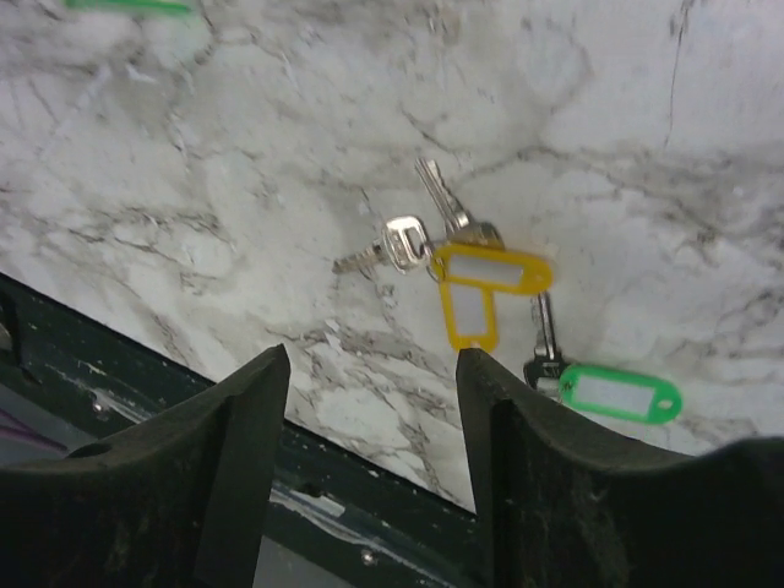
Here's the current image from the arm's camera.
Report the point-to-point distance between the yellow-tagged key @ (496, 270) and the green-tagged key @ (592, 388). Report lengths in m. Just the number.
Answer:
0.067
What is the real-world size of the yellow-tagged key @ (496, 270) at its longest, in m? Just the number.
Answer:
0.049
Distance of the yellow-tagged key @ (496, 270) from the lens, in m? Just the number.
Answer:
0.199
